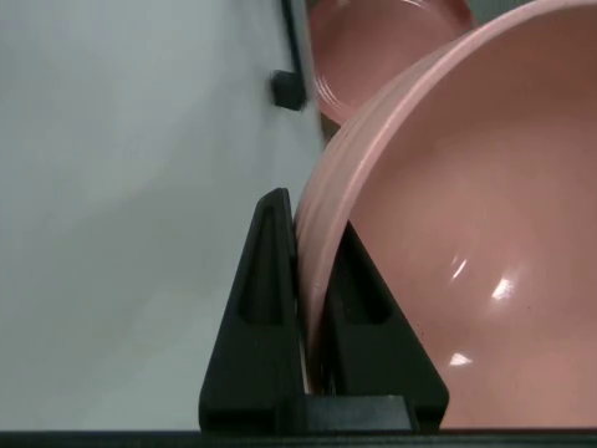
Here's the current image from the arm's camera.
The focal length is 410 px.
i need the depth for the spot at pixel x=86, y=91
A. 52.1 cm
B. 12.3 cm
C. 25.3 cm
B

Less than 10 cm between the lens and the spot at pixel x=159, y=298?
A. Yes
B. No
B

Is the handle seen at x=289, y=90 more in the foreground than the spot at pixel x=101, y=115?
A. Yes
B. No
B

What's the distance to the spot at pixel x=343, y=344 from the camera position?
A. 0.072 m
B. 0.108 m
A

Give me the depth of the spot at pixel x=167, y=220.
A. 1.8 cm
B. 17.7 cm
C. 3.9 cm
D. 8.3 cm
B

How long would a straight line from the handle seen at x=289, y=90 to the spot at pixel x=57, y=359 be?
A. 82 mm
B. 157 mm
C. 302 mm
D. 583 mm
B

